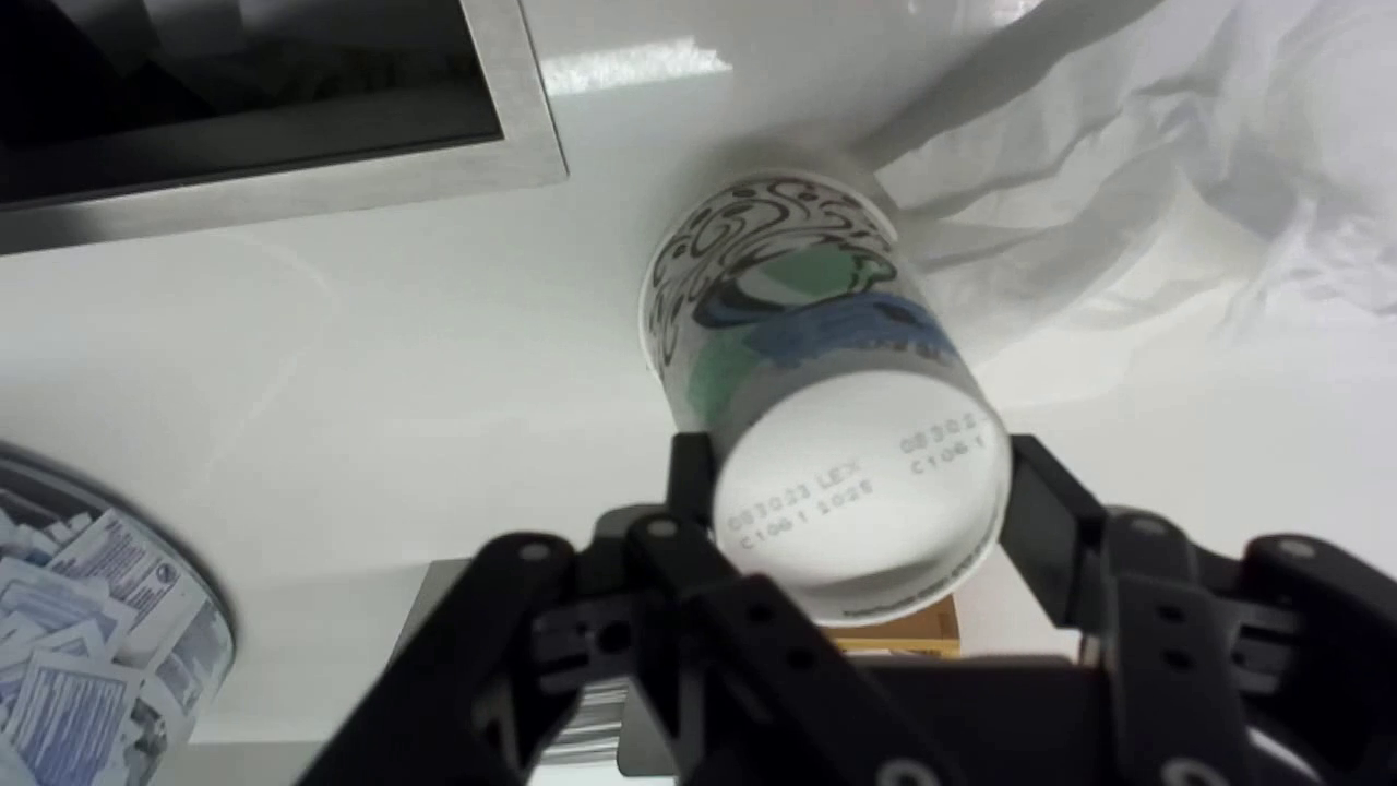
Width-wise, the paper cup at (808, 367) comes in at 5cm.
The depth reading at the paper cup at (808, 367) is 15cm.
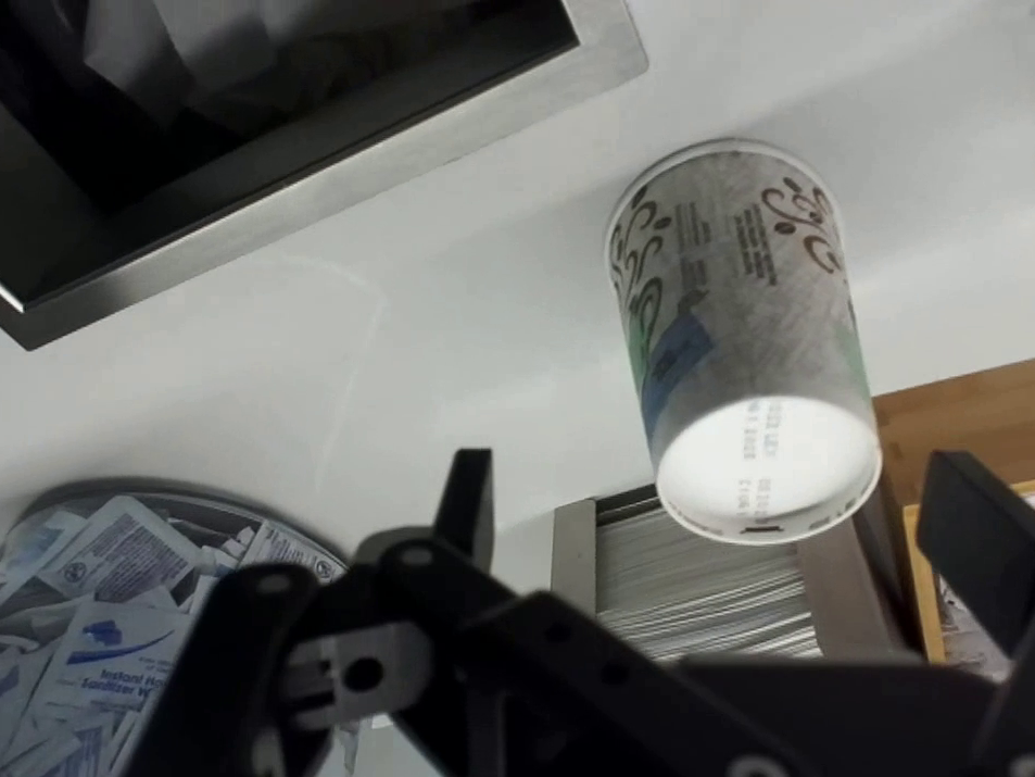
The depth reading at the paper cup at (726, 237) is 24cm.
